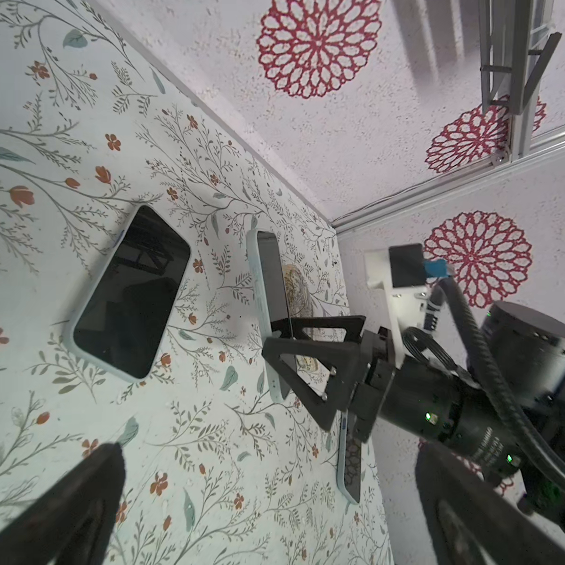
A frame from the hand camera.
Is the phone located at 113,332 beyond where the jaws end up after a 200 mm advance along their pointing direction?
no
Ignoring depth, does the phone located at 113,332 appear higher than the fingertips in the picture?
yes
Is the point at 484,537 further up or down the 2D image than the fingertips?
down
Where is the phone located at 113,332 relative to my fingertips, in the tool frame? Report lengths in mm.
left: 122 mm, down: 54 mm, forward: 136 mm
